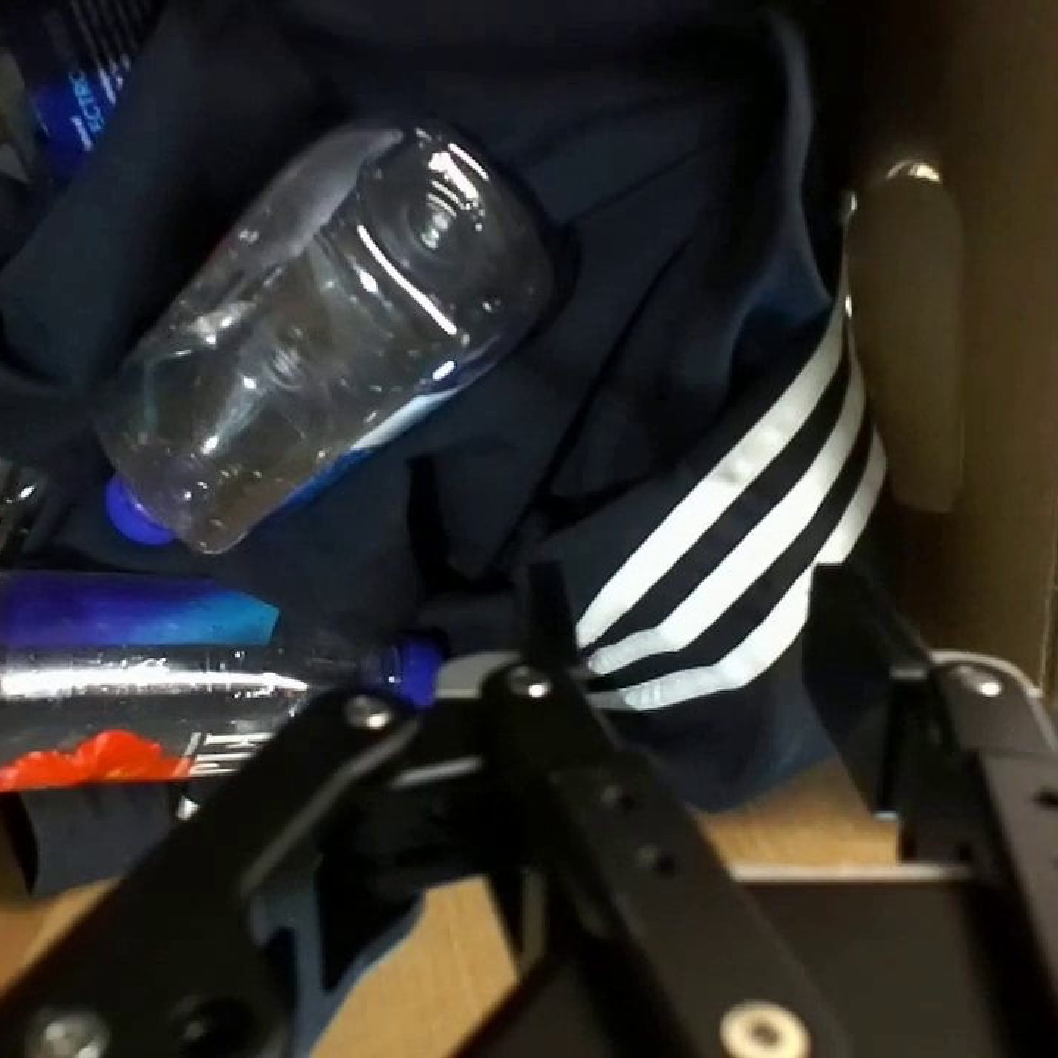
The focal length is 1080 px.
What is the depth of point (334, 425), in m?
0.288
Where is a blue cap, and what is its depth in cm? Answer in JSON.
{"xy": [415, 656], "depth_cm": 37.2}
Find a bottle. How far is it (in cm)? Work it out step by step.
Pixel: (369, 288)
Edges: (211, 256), (393, 437)
Apparent span = √((393 − 211)² + (437 − 256)²) = 257 px
Physical span ≈ 6.5 cm
Distance = focal length × physical span ÷ apparent span = 1080 × 6.5 ÷ 257 = 27.3 cm
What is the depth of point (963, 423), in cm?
30.9
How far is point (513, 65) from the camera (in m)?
0.254
